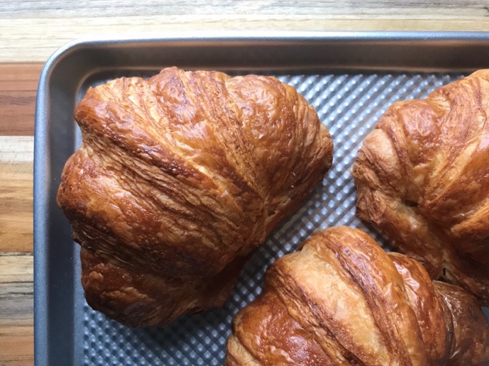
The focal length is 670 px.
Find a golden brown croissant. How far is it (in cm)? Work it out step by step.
Pixel: (184, 185)
Edge pixels: (82, 283), (290, 87)
Size in pixels = √((290 − 82)² + (283 − 87)²) = 286 px
Physical size ≈ 13.5 cm
Distance = focal length × physical size / size in pixels = 670 × 13.5 / 286 = 31.6 cm
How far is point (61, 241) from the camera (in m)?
0.37
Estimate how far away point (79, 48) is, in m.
0.37
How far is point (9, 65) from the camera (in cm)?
39.0
